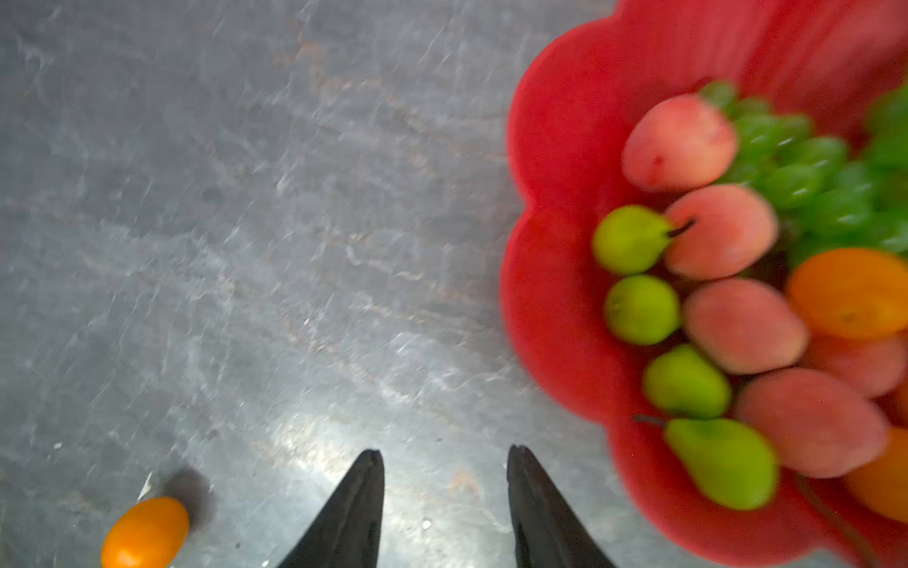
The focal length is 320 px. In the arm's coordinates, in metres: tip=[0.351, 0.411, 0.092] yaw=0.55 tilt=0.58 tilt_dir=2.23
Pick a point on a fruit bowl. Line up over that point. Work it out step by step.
Fruit bowl: at (564, 123)
Going straight down, the gripper lands at: (456, 398)
Offset right in the image ≈ 0.053 m
Offset up in the image ≈ 0.128 m
Image right, in the arm's axes = (cos(yaw), sin(yaw)) = (cos(0.55), sin(0.55)) = (0.853, 0.523)
Image up, in the arm's axes = (-sin(yaw), cos(yaw)) = (-0.523, 0.853)
Move = offset right × image right + offset up × image up = 0.053 × (0.853, 0.523) + 0.128 × (-0.523, 0.853) = (-0.022, 0.137) m
Goal = tip + move = (0.351, 0.411) + (-0.022, 0.137) = (0.329, 0.548) m
Distance to move = √((-0.022)² + 0.137²) = 0.139 m
Lined up already (within 0.02 m)? 0.139 ≥ 0.02, so no
